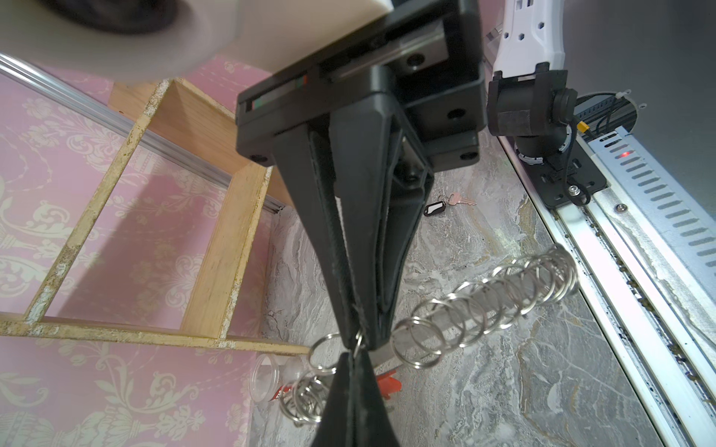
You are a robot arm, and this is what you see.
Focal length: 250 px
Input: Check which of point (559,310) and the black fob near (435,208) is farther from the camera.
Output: black fob near (435,208)
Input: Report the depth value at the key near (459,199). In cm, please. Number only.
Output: 46.0
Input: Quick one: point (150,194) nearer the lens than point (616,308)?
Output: no
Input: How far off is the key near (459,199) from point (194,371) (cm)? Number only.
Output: 68.6
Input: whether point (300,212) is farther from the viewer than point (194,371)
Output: no
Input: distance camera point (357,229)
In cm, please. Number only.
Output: 8.5
